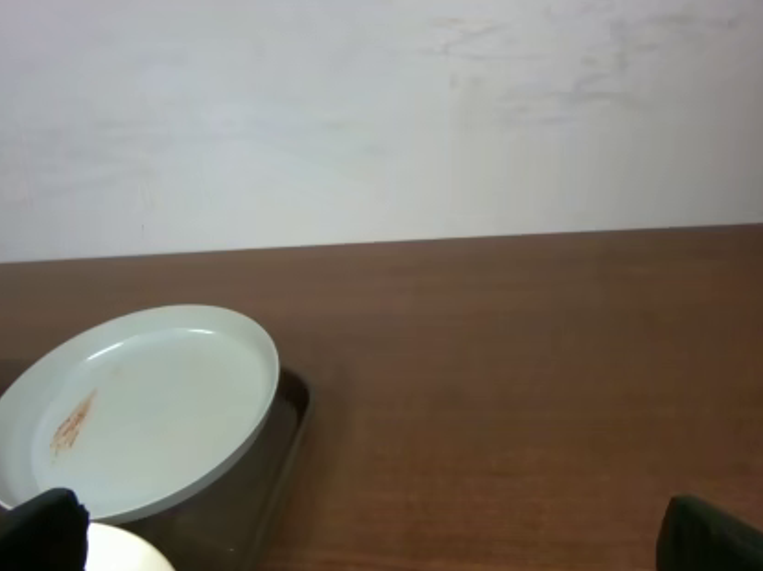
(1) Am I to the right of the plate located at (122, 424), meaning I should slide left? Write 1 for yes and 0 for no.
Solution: 1
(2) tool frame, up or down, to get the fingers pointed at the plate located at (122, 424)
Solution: Down.
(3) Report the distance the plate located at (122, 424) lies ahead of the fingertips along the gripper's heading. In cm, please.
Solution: 25.5 cm.
